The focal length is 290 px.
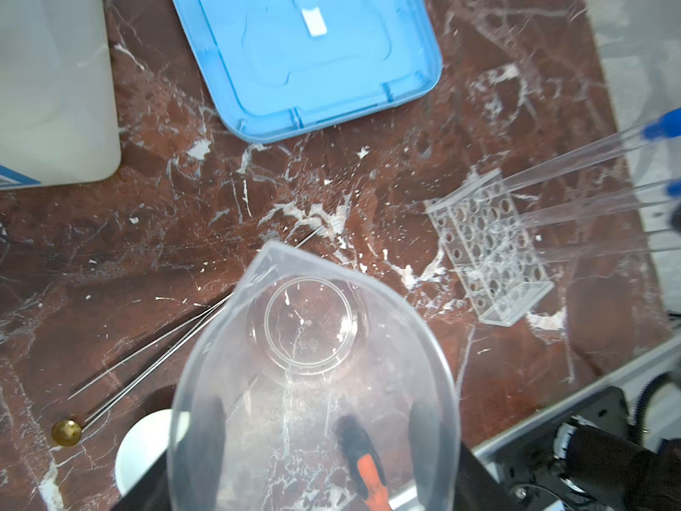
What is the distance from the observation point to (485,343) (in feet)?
1.092

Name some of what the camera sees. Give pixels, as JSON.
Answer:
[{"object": "clear honeycomb tube rack", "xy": [490, 260]}]

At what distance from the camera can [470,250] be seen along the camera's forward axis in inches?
13.02

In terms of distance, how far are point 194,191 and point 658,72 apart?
2.148ft

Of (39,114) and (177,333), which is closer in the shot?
(39,114)

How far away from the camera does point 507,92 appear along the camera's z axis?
37.4 cm

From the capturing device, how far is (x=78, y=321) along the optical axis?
20.4cm

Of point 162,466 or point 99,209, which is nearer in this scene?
point 162,466

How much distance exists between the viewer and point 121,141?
22.3 cm

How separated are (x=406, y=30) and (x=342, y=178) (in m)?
0.176

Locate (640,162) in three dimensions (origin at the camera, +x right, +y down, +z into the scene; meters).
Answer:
(0.470, -0.137, 0.491)

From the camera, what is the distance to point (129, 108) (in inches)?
8.91

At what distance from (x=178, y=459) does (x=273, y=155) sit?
0.242 metres

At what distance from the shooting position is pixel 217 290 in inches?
9.47

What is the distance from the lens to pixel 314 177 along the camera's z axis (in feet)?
0.913

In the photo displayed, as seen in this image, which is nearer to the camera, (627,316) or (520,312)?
(520,312)

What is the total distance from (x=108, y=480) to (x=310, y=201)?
0.265m

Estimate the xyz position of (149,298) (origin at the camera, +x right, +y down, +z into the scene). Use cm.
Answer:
(-15.7, 3.3, 22.2)
